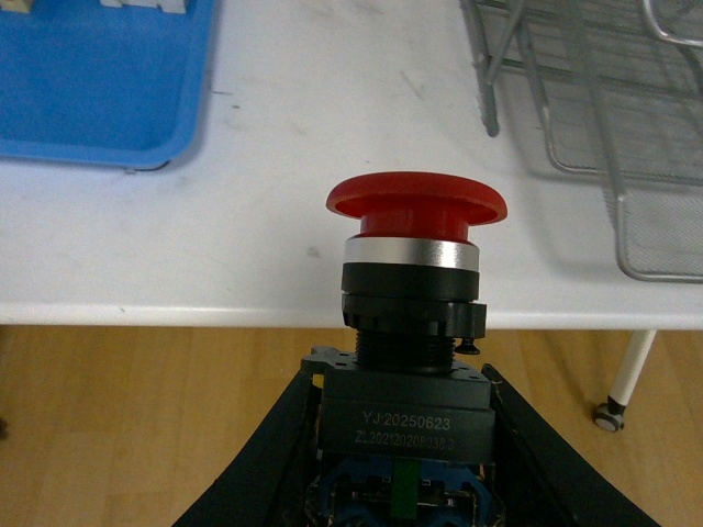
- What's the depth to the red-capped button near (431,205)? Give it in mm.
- Looks like 81 mm.
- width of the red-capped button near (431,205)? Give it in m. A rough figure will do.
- About 0.01 m, judging by the image.
